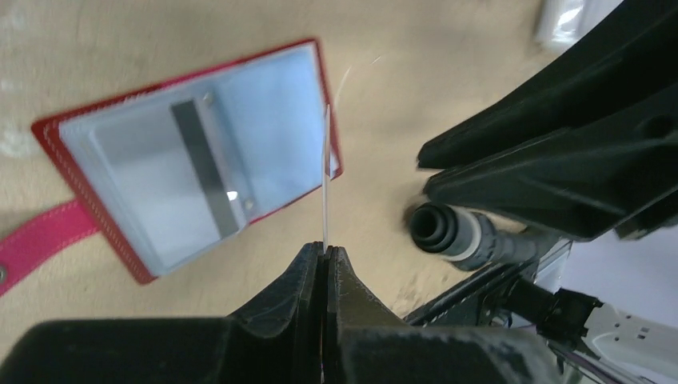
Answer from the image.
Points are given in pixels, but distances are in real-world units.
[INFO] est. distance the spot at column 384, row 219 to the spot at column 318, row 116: 13.9 cm.
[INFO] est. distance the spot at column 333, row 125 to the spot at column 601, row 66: 16.8 cm.
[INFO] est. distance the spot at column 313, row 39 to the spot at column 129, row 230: 16.1 cm.
